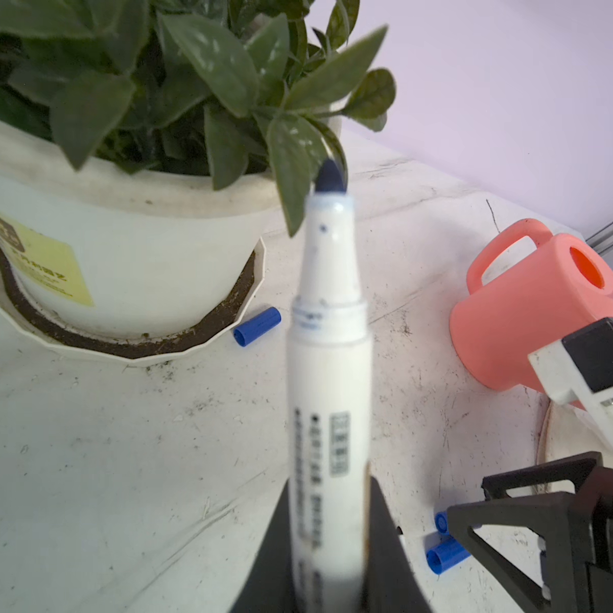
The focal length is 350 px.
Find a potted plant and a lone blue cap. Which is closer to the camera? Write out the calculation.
Potted plant: pixel (119, 238), depth ≈ 12.6 cm
Lone blue cap: pixel (257, 325), depth ≈ 24.1 cm
Compare the depths: 12.6 < 24.1
Answer: potted plant
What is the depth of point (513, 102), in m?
0.437
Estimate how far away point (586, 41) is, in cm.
38.6
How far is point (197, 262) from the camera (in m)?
0.159
